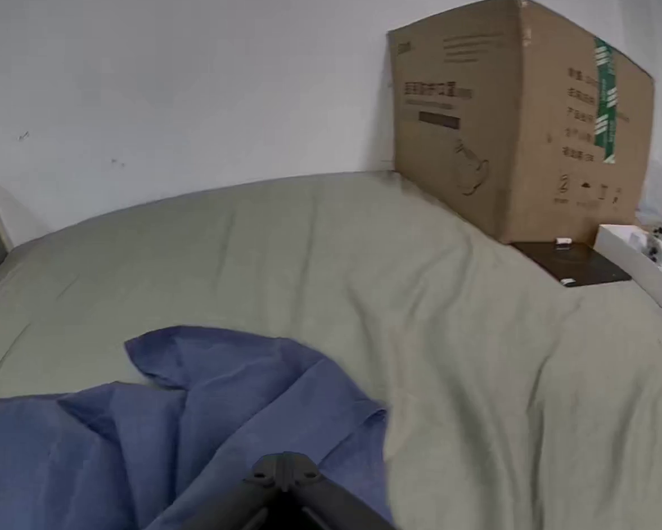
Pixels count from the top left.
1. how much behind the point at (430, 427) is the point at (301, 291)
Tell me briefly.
Close to 7.6 inches.
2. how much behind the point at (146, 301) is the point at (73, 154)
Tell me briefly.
Close to 14.9 inches.
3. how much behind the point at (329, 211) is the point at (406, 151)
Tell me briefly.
Close to 10.8 inches.
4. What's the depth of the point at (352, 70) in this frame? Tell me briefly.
Looks like 37.3 inches.
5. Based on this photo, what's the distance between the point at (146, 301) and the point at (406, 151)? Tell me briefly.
Straight line: 34.9 inches.
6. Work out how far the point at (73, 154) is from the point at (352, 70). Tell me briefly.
They're about 38.0 inches apart.
